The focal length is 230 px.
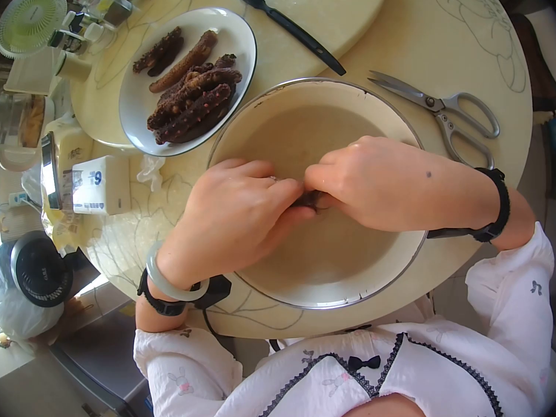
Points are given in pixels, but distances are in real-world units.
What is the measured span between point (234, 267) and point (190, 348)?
0.526ft

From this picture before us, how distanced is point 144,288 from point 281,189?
178 millimetres

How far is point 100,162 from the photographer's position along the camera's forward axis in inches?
10.34

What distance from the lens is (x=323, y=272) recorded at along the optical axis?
0.728 ft

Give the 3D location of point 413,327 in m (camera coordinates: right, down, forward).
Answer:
(0.173, 0.149, 0.220)

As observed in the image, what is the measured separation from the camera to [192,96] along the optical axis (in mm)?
186

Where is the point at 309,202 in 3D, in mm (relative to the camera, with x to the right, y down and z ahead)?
(29, -5, 205)

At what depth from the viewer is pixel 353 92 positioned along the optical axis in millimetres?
171

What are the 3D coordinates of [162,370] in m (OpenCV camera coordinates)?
(-0.140, 0.202, 0.201)

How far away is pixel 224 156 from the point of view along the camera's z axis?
208 millimetres

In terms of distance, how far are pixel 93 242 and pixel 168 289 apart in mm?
350

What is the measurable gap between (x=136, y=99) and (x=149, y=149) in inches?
3.59

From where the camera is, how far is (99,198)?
26.8 centimetres

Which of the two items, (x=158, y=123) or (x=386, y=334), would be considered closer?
(x=158, y=123)

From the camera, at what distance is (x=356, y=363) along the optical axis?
0.696 ft

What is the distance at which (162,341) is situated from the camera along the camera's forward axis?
0.222 m

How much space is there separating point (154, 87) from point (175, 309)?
263 mm

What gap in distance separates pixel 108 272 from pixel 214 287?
296 mm

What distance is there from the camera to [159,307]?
207 millimetres
